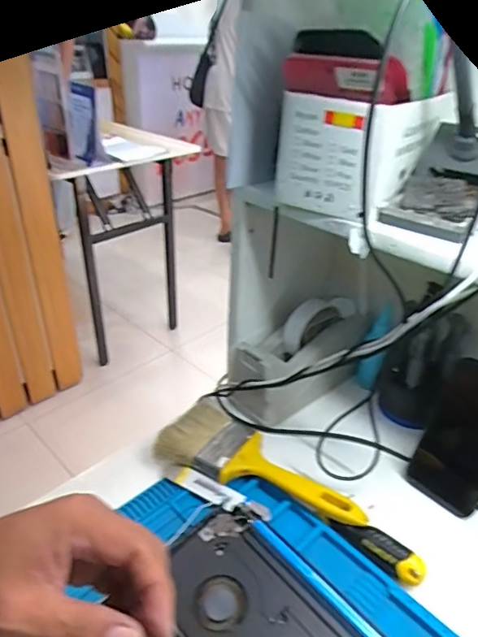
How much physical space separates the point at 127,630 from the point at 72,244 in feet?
6.232

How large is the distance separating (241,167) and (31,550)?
1.174 ft

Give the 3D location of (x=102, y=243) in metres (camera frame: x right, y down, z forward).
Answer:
(-0.464, -0.255, 1.631)

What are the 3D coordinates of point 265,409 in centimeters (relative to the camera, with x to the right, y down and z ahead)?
(3.1, 10.6, 56.1)

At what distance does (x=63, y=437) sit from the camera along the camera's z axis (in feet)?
5.583

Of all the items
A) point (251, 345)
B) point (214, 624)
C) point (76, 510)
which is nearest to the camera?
point (76, 510)

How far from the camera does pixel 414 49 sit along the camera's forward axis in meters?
0.359

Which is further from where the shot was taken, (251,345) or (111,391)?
(111,391)

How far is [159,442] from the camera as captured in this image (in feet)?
1.653

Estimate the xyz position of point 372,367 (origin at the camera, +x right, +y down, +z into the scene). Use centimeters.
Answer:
(17.6, 6.5, 63.5)

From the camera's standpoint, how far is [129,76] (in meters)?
2.427

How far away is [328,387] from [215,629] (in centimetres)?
33.4

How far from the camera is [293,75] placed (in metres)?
0.372

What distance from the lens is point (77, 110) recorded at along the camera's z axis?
1250 mm

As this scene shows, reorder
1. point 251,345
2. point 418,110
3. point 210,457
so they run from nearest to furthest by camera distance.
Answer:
point 418,110
point 210,457
point 251,345

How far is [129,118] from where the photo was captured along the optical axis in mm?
2644

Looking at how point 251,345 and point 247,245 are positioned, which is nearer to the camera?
point 247,245

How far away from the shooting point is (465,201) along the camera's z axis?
416mm

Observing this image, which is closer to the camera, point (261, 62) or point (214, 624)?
point (214, 624)

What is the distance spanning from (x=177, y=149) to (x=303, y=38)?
1.338 m

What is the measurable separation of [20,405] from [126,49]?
185.7cm

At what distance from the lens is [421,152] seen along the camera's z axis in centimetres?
45.2

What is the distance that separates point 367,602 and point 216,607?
13.9 cm
